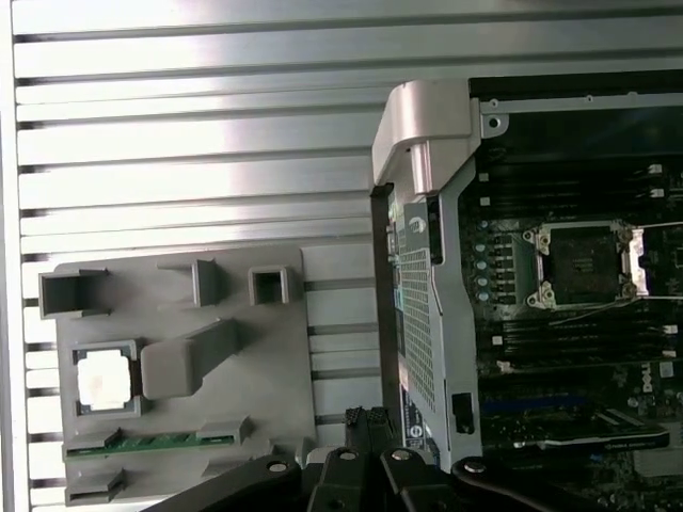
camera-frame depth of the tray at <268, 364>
About 0.368m.
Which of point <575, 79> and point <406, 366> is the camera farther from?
Point <406, 366>.
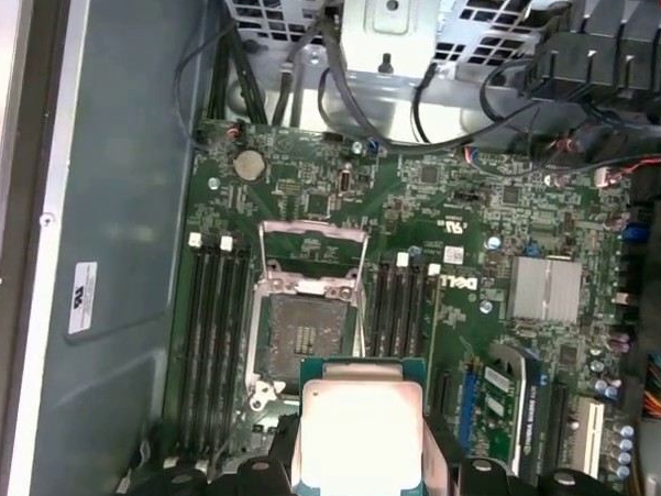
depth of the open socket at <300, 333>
About 0.295m.
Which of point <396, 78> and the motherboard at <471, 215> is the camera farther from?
The motherboard at <471, 215>.
